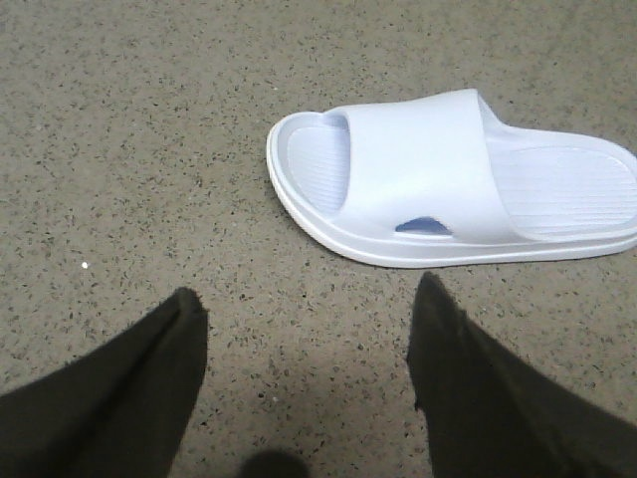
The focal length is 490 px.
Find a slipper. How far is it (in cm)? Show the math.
Location: (419, 183)
Opposite edges: (448, 92), (457, 263)
Size in the image = √((457 - 448)² + (263 - 92)²) = 171 px
Real size ≈ 9.9 cm
Depth = focal length × real size / size in the image = 490 × 9.9 / 171 = 28.4 cm
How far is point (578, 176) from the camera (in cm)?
30.3
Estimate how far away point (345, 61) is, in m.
0.374
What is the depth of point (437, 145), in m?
0.266
